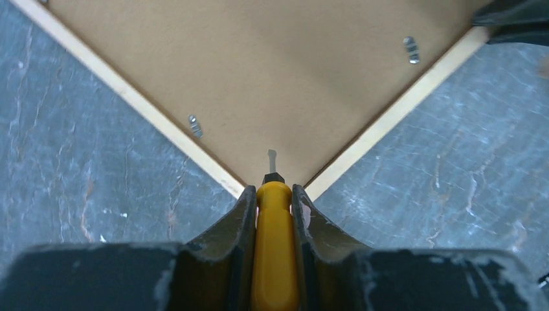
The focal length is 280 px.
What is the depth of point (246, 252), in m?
0.077
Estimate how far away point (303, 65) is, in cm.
24.6
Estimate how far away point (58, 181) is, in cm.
31.6
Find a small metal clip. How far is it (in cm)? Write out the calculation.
Location: (410, 45)
Edges: (408, 36), (416, 63)
Size in the image = √((416 − 408)² + (63 − 36)²) = 28 px
Physical size ≈ 2.3 cm
Distance from the camera = focal length × physical size ÷ size in the image = 280 × 2.3 ÷ 28 = 23.0 cm
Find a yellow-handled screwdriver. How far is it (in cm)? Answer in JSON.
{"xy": [275, 291], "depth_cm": 8.2}
